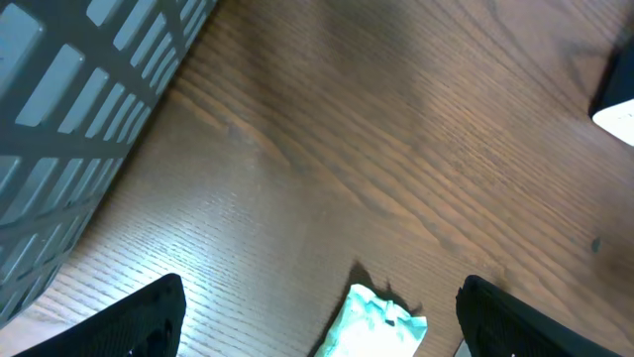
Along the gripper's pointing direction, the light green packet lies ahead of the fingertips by 11.4cm.
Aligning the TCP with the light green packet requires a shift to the right.
